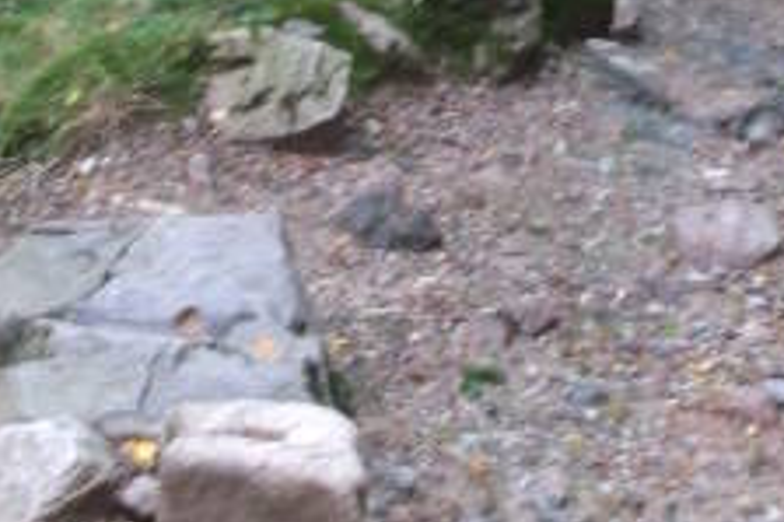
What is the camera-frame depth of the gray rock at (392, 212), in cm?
596.1
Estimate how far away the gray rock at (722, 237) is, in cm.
605.1
